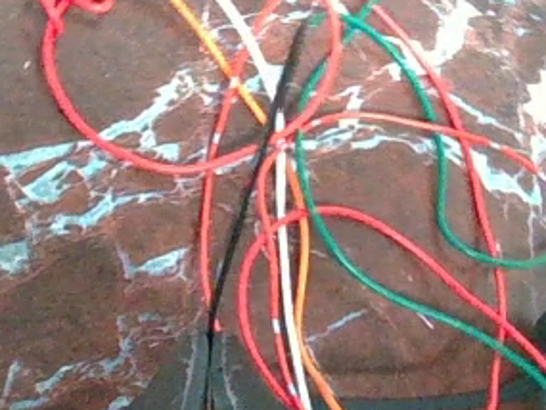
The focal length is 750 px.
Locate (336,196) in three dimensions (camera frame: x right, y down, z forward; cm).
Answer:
(1.6, -0.2, 19.2)

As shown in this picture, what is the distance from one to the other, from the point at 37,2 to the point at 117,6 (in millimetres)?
19

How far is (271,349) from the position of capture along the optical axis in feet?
0.566

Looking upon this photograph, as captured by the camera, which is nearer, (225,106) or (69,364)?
(69,364)

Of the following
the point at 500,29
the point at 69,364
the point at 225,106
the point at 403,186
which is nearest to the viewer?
the point at 69,364

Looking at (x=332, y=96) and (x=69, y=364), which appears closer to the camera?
(x=69, y=364)

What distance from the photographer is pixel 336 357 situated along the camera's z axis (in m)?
0.180

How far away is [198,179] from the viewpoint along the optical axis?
0.573 feet

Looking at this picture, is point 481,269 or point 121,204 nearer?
point 121,204

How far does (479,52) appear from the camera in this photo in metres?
0.229

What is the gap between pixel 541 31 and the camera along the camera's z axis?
0.244 metres

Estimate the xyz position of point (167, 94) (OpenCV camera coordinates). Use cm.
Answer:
(-2.5, -2.6, 17.6)

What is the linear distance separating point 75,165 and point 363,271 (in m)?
0.076

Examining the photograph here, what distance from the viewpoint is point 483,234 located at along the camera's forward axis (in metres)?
0.212

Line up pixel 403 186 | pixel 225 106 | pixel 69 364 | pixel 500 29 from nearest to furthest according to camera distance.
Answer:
pixel 69 364 → pixel 225 106 → pixel 403 186 → pixel 500 29

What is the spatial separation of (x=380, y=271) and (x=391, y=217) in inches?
0.60

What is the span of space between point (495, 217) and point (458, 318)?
33 mm

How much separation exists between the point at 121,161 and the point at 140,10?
0.038 meters

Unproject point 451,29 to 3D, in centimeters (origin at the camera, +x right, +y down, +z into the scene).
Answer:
(5.1, -5.1, 22.6)

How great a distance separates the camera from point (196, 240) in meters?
0.170

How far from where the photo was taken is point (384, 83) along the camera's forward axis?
0.209m

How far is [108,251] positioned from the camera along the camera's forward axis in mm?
160

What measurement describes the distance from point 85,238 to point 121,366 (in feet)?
0.093
